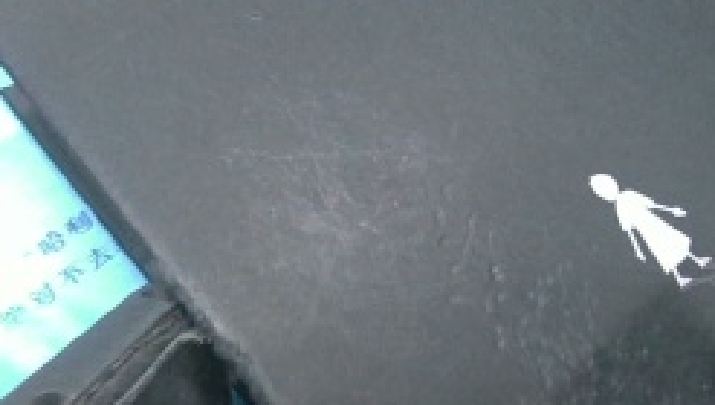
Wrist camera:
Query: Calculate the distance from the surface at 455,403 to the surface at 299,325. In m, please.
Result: about 0.021 metres
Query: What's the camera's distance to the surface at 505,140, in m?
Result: about 0.093 metres
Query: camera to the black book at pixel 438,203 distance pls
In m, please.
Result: about 0.087 metres
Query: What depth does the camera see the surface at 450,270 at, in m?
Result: about 0.082 metres
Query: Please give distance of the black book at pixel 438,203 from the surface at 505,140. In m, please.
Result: about 0.016 metres
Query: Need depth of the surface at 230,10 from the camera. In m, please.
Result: about 0.097 metres
